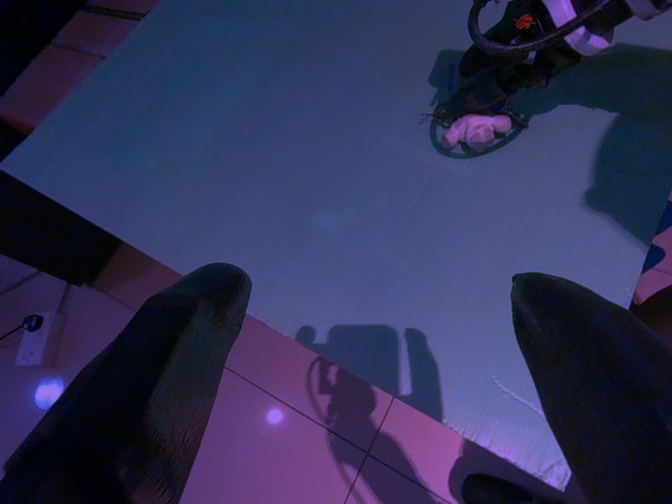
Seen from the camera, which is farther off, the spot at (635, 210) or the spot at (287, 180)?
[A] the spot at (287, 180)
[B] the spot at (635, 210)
A
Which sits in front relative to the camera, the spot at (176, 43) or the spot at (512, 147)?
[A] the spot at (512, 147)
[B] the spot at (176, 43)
A
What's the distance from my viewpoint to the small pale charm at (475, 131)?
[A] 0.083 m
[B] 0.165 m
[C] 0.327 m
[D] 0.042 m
C
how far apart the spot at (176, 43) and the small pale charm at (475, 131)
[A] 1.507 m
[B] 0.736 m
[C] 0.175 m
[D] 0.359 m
D
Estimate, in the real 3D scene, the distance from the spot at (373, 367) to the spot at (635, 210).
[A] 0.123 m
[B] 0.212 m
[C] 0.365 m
B
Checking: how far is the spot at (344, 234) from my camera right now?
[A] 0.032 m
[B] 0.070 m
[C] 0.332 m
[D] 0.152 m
C
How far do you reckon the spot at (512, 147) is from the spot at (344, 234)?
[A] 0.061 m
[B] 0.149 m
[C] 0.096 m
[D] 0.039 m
B
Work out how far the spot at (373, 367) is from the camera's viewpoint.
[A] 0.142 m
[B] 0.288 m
B
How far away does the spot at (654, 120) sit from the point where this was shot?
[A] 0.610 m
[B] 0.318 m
B
